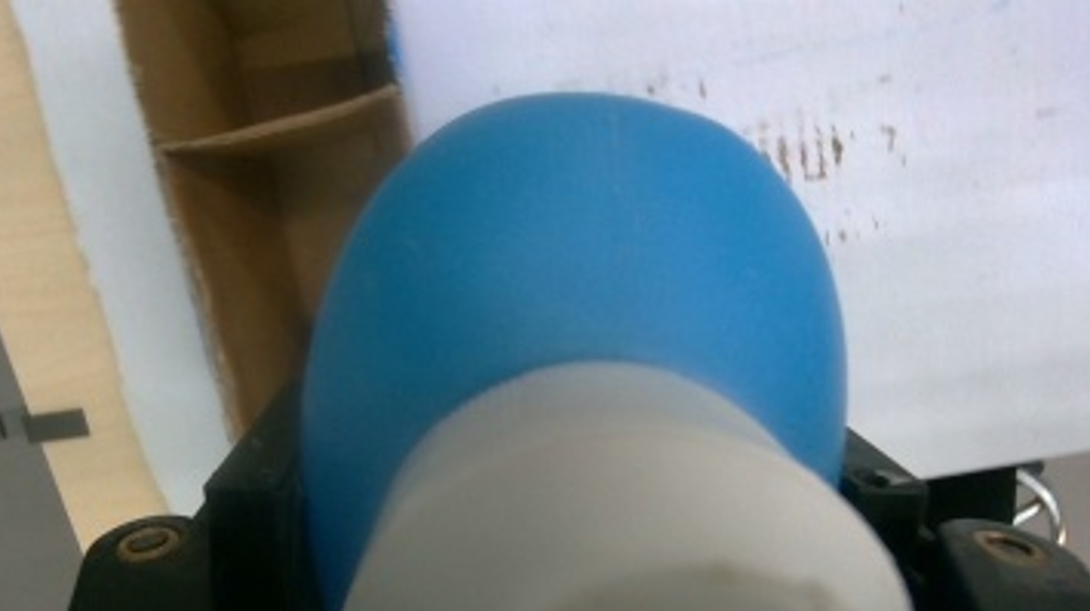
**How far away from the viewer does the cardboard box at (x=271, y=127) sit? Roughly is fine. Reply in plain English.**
It's about 0.26 m away.

